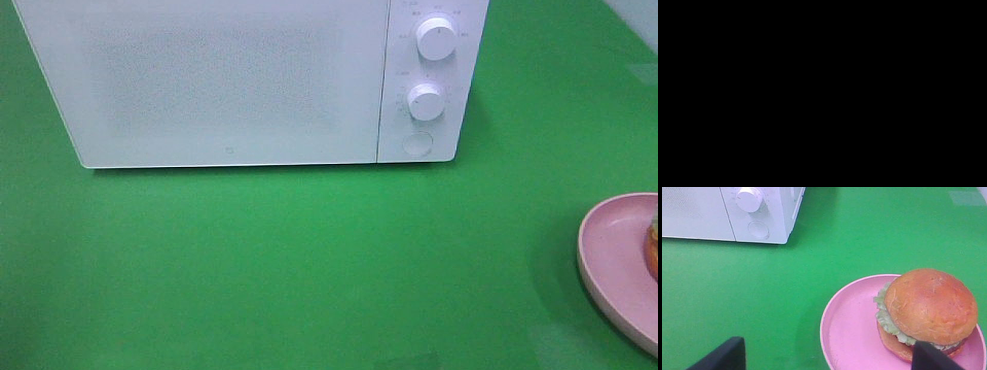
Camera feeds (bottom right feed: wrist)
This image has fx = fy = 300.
(1) By how much, and which way, is the pink plate located at (849, 353) off to the side of the gripper?
Solution: 1.1 inches right to line up with the pink plate located at (849, 353).
(2) How far must you still advance to be level with the pink plate located at (849, 353)?
Solution: 9.1 inches from the fingertips.
(3) how far is the burger located at (929, 307) off the gripper centerline, left or right?
Solution: Should be 4.4 inches right.
